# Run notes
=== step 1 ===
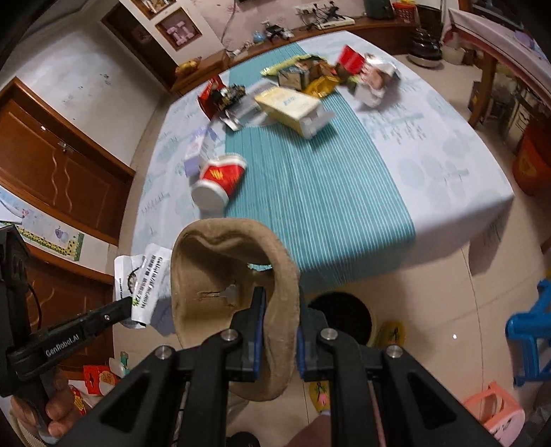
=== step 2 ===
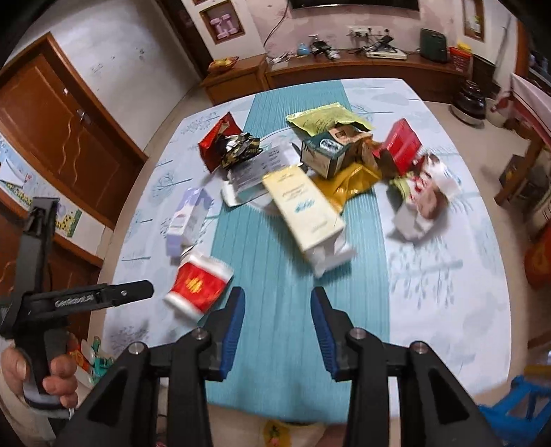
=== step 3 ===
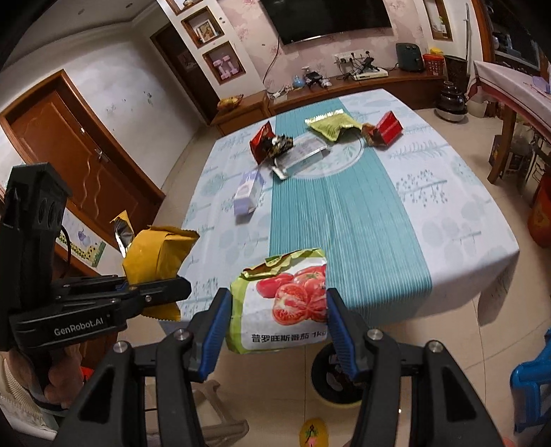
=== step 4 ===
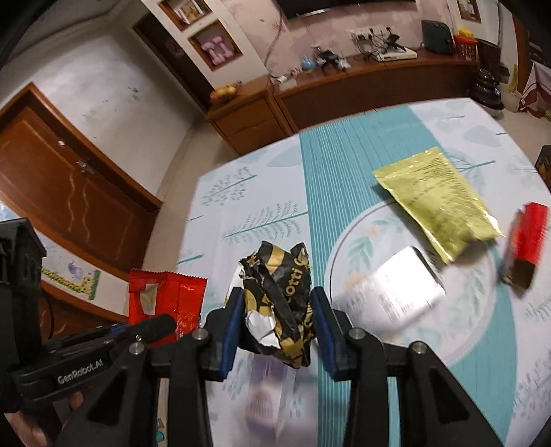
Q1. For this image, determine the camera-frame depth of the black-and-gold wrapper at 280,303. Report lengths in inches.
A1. 3.9

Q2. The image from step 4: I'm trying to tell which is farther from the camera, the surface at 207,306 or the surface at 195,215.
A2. surface at 195,215

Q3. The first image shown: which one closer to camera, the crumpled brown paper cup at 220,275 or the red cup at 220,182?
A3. crumpled brown paper cup

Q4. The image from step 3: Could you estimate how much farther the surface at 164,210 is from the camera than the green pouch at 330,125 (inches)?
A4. 62.1

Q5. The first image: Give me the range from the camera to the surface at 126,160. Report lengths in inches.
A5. 78.3

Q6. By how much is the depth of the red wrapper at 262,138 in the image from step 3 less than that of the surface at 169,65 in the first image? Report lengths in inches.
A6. 75.0

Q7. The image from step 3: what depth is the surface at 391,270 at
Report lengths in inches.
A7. 9.7

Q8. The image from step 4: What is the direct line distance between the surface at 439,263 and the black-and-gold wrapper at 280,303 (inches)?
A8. 7.4

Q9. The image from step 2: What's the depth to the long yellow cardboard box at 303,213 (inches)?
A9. 9.0

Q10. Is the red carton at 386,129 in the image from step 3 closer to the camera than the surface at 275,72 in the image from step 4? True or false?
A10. True

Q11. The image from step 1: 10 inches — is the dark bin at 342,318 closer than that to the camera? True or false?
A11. False

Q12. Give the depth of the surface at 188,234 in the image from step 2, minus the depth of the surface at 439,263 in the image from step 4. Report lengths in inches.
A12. 4.5

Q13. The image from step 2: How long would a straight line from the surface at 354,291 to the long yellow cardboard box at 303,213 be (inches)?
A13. 3.9

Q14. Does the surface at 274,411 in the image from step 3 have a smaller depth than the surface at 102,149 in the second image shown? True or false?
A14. True

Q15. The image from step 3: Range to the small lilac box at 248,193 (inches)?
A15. 15.9

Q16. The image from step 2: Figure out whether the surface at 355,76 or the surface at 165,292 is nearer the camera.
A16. surface at 165,292

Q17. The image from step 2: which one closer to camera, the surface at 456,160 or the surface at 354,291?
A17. surface at 354,291

